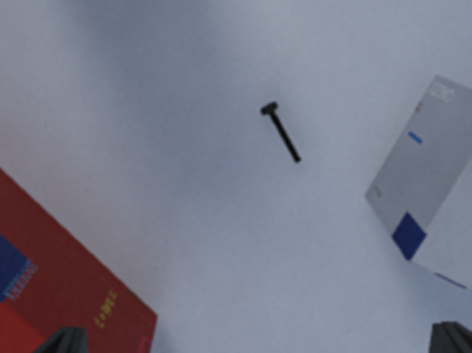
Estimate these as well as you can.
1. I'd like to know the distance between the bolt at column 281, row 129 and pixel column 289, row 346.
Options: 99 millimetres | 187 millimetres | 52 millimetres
99 millimetres
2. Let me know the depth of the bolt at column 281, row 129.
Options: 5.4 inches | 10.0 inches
10.0 inches
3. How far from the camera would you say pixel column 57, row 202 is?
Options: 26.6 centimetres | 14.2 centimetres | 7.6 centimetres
26.6 centimetres
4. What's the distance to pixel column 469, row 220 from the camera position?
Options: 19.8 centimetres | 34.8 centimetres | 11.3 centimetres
19.8 centimetres
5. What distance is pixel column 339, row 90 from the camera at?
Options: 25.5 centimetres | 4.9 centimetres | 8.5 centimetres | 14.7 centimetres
25.5 centimetres
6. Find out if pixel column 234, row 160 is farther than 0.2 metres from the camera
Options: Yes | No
Yes
